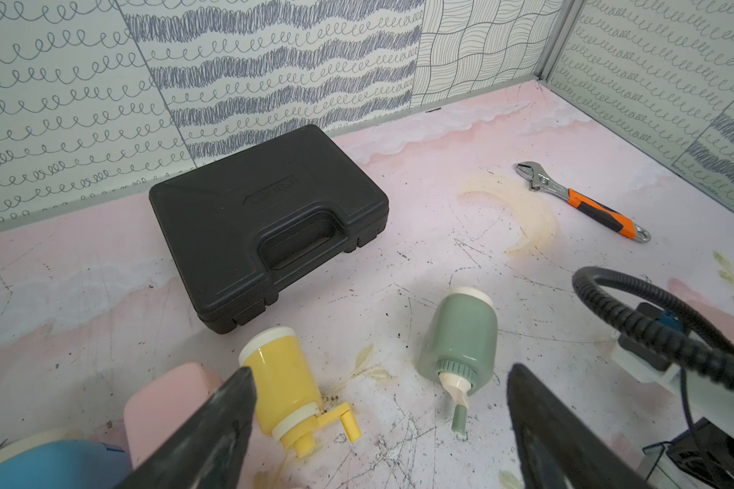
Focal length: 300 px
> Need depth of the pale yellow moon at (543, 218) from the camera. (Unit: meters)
0.454 m.
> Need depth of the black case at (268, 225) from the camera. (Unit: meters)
0.334 m.
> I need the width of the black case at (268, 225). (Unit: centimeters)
22.8 cm.
